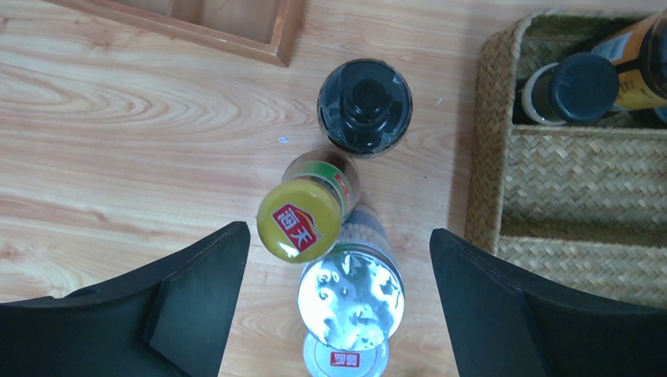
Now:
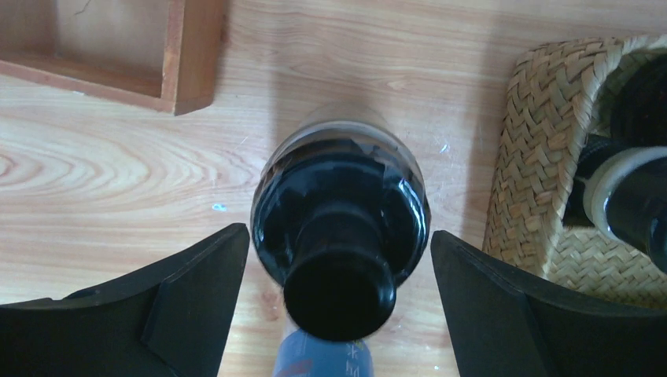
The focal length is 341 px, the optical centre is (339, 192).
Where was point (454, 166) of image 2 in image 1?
[447, 114]
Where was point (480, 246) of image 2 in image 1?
[468, 176]
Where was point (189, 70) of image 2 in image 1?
[285, 33]
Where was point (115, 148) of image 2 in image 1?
[219, 95]
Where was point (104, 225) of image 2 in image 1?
[200, 152]
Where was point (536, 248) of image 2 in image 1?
[499, 144]
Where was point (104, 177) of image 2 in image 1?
[208, 115]
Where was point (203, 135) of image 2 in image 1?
[279, 88]
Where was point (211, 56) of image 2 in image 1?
[293, 35]
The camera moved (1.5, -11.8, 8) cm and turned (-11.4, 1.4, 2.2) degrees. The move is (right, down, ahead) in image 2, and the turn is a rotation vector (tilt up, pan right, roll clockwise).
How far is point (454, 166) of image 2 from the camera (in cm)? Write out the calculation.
In image 1: (447, 114)
Lens distortion: small
Without the rotation = (447, 114) rotated by (11.4, -1.4, -2.2) degrees = (441, 35)
Disparity in y = 35 - 166 = -131 px
Pixels from centre = 35 - 192 = -157 px
Depth = (focal length * move down - pixels from centre * move ahead) / disparity = (341 * (-11.8) - (-157) * 8) / (-131) = (-4023.8 - (-1256)) / (-131) = -2767.8 / (-131) = 21.1 cm
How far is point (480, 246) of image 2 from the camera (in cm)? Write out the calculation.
In image 1: (468, 176)
Lens distortion: small
Without the rotation = (468, 176) rotated by (11.4, -1.4, -2.2) degrees = (460, 102)
Disparity in y = 102 - 246 = -144 px
Pixels from centre = 102 - 192 = -90 px
Depth = (focal length * move down - pixels from centre * move ahead) / disparity = (341 * (-11.8) - (-90) * 8) / (-144) = (-4023.8 - (-720)) / (-144) = -3303.8 / (-144) = 22.9 cm
